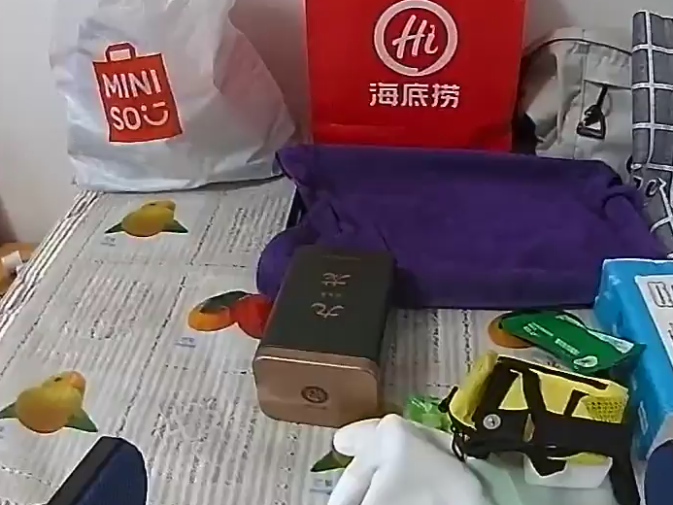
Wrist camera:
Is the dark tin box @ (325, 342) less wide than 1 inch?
no
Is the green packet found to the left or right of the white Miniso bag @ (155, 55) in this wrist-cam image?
right
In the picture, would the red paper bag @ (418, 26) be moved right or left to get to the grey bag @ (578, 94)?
right
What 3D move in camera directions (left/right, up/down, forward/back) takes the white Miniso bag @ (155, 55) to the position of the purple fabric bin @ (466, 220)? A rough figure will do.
11 inches right, 6 inches down, 4 inches forward
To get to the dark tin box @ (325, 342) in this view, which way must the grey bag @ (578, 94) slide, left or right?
left
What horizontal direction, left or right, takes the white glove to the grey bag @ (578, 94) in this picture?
right
